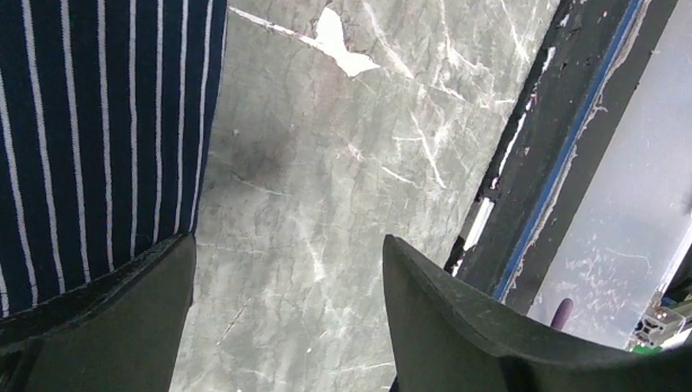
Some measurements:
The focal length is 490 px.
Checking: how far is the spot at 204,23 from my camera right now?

0.121 m

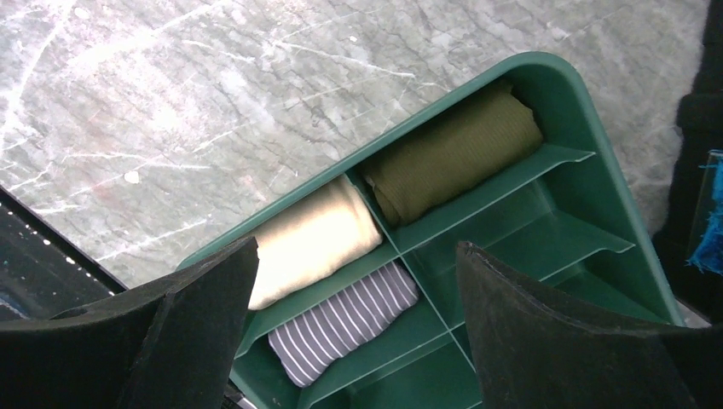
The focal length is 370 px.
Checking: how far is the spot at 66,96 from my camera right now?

0.245 m

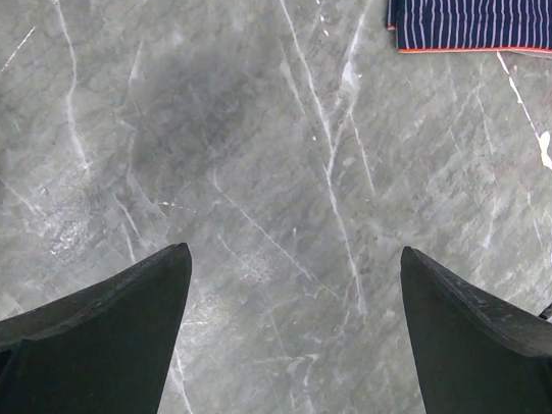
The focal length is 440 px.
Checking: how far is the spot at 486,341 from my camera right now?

0.074 m

